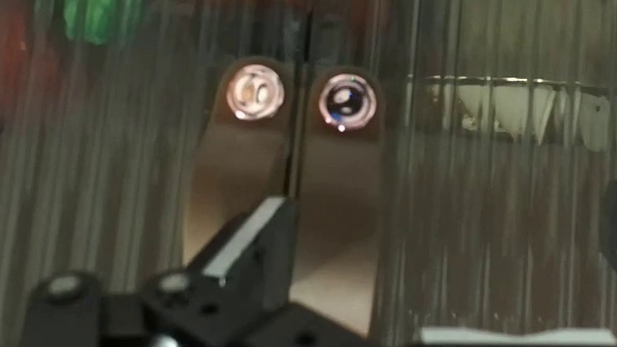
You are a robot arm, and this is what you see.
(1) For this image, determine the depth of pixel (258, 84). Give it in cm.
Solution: It's roughly 15.6 cm from the lens.
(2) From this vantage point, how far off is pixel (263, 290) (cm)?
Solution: It's roughly 10.9 cm from the lens.
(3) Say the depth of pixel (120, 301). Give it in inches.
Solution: Looks like 4.2 in.
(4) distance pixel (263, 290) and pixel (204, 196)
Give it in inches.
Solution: It comes to 1.9 in.
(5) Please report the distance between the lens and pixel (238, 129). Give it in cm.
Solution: 15.5 cm or so.
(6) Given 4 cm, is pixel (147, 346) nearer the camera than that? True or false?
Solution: false
